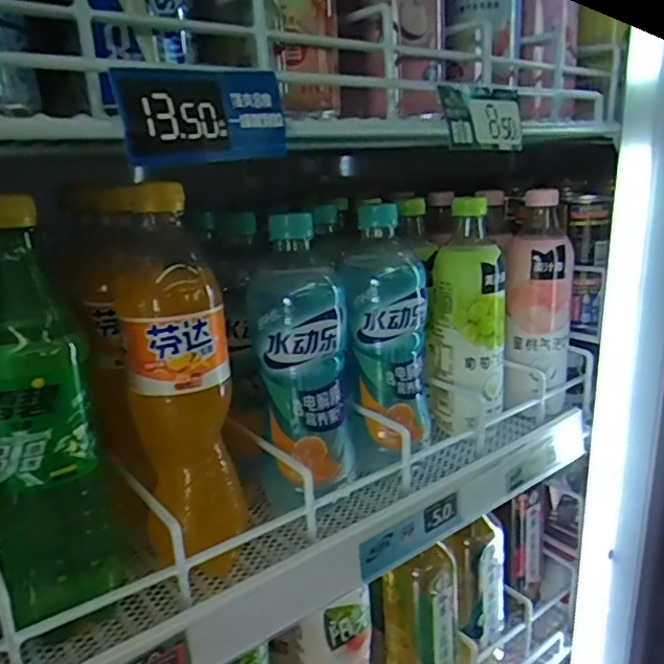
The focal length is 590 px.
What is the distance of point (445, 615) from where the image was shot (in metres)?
0.528

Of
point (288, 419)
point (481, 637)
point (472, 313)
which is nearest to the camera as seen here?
point (288, 419)

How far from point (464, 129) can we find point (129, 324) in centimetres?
23.1

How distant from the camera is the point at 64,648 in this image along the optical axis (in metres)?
0.324

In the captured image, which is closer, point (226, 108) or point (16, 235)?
point (226, 108)

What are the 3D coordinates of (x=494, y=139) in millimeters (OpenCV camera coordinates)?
(105, -124, 376)

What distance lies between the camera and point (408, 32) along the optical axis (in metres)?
0.377

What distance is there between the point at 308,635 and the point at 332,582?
115 millimetres

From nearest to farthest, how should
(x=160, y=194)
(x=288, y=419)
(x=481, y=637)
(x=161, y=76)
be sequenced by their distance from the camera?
(x=161, y=76) < (x=160, y=194) < (x=288, y=419) < (x=481, y=637)

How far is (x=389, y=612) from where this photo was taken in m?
0.542

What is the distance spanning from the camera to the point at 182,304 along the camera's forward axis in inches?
13.41

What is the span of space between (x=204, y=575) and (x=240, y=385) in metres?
0.147

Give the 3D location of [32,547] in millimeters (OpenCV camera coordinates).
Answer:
(-161, 116, 315)

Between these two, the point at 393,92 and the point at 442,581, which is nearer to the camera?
the point at 393,92

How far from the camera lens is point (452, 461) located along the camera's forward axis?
514 millimetres

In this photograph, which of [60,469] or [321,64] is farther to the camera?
[321,64]

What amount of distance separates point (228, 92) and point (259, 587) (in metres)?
0.268

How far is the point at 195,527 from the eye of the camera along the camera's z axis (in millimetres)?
366

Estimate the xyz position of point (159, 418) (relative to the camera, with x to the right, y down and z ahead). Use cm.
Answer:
(-10.4, 5.2, 35.2)

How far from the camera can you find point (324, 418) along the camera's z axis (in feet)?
1.364

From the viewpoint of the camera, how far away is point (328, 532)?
0.427 metres

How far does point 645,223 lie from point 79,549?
0.445 metres

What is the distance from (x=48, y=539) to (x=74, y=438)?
0.199ft
